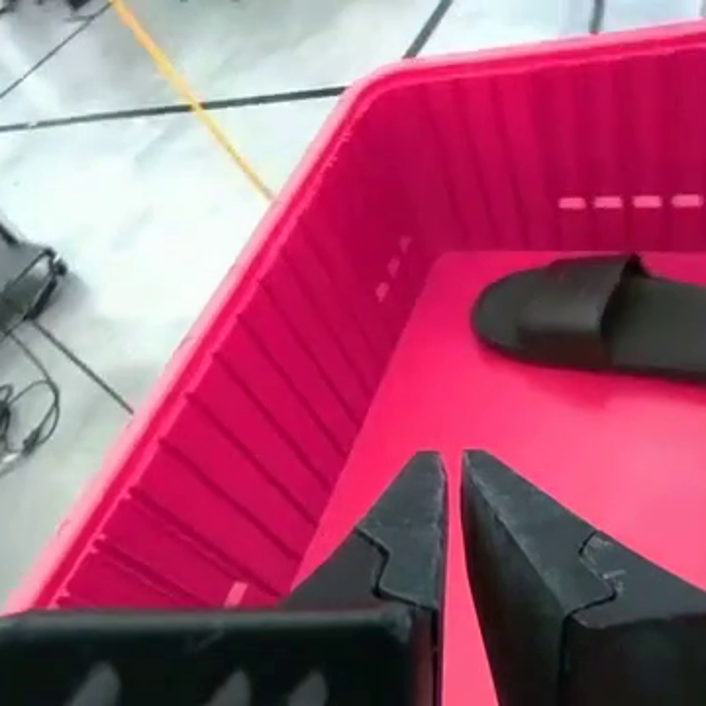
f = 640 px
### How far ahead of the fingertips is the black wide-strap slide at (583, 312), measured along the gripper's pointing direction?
38.0 cm

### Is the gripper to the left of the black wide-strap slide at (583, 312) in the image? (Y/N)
Y

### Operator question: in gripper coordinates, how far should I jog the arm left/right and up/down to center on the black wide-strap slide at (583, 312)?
13.9 cm right / 7.8 cm down

